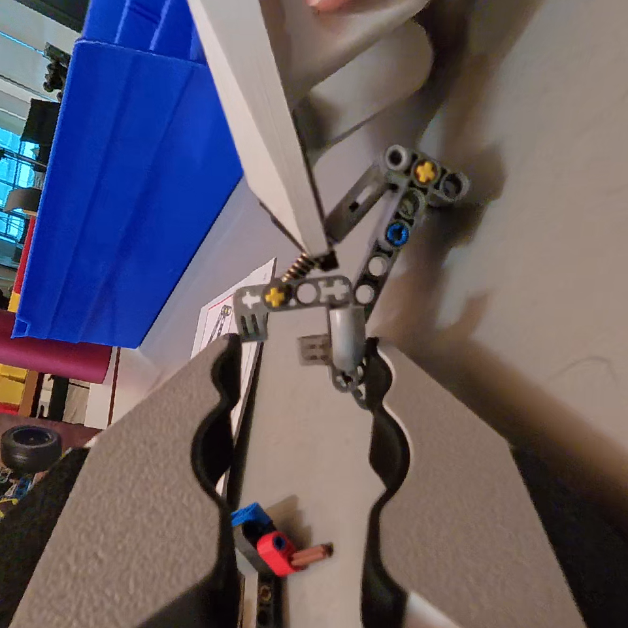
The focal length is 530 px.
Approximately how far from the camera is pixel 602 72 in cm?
12.8

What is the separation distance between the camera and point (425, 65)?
0.174 m

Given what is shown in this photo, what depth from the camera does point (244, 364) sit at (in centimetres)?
25.1

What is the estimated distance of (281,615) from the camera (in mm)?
167

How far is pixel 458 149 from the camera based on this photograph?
16.3 cm

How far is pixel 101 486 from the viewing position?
82 mm

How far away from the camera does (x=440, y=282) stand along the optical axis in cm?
15.1

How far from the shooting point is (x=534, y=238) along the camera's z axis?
0.419ft

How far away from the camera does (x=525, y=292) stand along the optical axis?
125 mm
